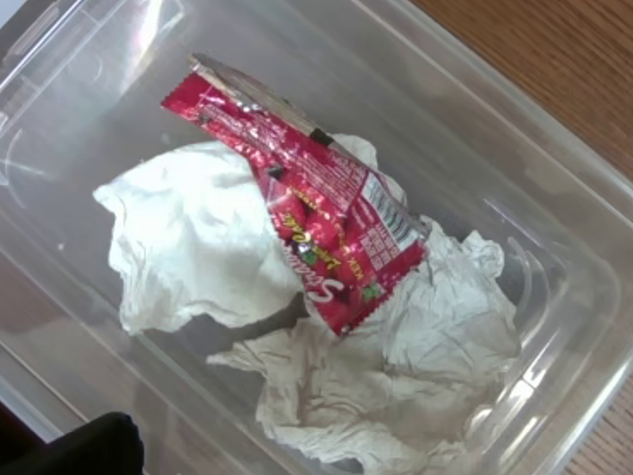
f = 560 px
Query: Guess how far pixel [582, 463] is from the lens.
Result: 257 millimetres.
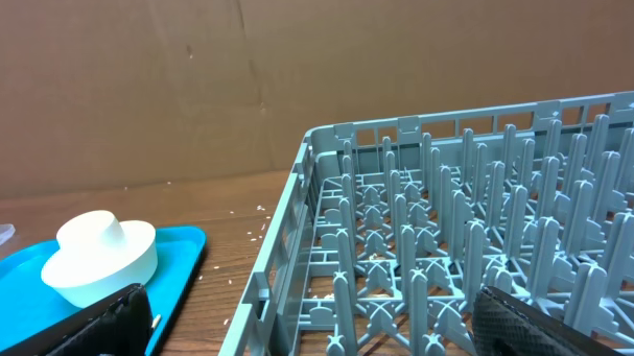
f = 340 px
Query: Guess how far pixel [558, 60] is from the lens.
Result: 540 millimetres.
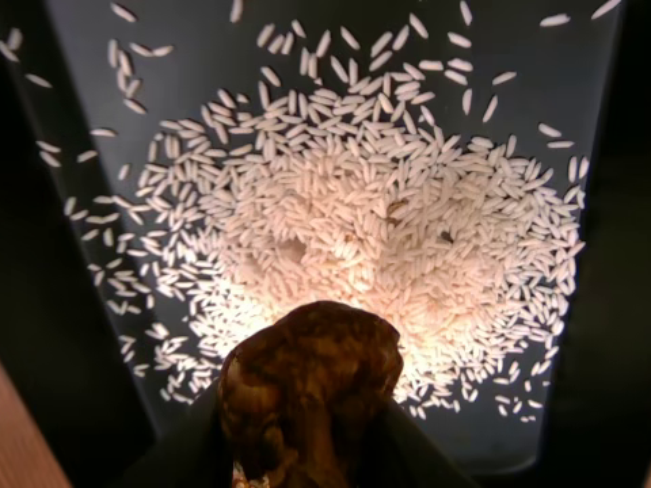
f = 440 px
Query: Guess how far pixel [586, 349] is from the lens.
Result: 151 millimetres.
